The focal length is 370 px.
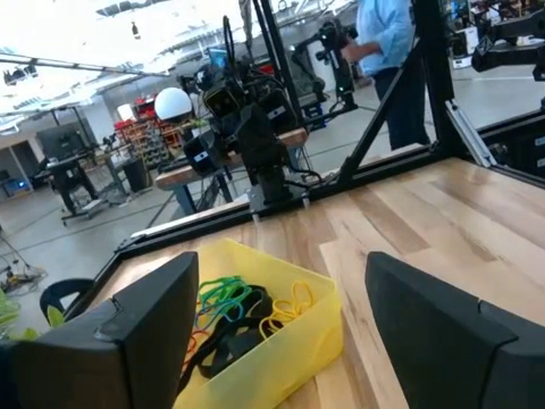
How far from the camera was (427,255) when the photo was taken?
0.45m

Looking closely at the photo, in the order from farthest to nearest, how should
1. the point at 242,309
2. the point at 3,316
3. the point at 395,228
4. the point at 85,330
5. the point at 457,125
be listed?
the point at 457,125, the point at 395,228, the point at 242,309, the point at 3,316, the point at 85,330

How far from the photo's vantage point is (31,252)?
4.07 m

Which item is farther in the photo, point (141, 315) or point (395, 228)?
point (395, 228)

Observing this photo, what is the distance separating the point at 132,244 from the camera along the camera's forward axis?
81.0 cm

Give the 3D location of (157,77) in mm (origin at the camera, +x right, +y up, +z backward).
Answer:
(-1511, 1657, -4750)

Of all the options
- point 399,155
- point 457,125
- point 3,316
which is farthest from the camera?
point 399,155

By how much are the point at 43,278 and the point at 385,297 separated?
12.944 feet

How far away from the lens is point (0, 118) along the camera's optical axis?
14.318ft

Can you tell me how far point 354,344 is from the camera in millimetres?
352

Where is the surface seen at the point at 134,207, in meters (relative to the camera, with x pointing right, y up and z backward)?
(-1.715, -0.036, -4.491)

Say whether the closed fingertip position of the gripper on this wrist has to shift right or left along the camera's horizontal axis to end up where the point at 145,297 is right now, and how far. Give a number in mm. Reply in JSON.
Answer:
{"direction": "left", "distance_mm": 31}

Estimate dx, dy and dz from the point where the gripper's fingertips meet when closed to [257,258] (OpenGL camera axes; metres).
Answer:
(-0.025, -0.046, -0.343)

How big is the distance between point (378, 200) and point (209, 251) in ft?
1.02

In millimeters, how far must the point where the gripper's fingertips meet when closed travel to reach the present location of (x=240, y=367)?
204

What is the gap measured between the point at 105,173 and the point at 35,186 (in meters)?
0.92

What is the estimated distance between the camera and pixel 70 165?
4.60 metres

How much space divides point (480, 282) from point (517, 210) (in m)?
0.15

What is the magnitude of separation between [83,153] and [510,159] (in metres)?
4.93

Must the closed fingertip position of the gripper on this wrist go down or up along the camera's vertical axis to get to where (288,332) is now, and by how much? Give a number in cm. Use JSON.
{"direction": "down", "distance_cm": 8.6}

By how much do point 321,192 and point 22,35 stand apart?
16.015 ft

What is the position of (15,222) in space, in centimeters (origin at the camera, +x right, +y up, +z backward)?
(-327.7, -22.4, -450.5)

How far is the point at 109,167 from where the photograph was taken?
471.7 cm

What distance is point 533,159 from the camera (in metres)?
0.74

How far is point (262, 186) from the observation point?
0.75 metres

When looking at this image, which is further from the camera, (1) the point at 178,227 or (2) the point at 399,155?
(1) the point at 178,227

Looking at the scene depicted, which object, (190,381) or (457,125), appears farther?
(457,125)
